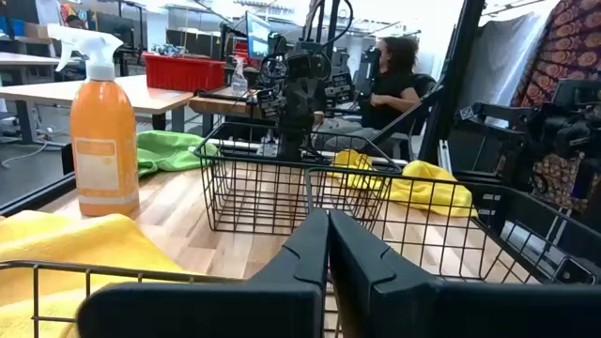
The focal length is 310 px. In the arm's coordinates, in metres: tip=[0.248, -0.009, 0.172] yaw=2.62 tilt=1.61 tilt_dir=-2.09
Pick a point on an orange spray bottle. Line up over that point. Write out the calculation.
Orange spray bottle: pixel (103, 118)
Going straight down, the gripper lands: below the image
Offset right in the image: about -0.280 m
Offset up in the image: about 0.310 m
Image right, in the arm's axes = (cos(yaw), sin(yaw)) = (cos(2.62), sin(2.62)) = (-0.867, 0.498)
Image up, in the arm's axes = (-sin(yaw), cos(yaw)) = (-0.498, -0.867)
Move = offset right * image right + offset up * image up = -0.280 * (-0.867, 0.498) + 0.310 * (-0.498, -0.867) = (0.088, -0.408) m
Target = tip + move = (0.248, -0.009) + (0.088, -0.408) = (0.336, -0.417) m
Length of the move = sqrt(0.088^2 + (-0.408)^2) = 0.417 m
Lined up before moving (within 0.02 m)? 0.417 >= 0.02, so no
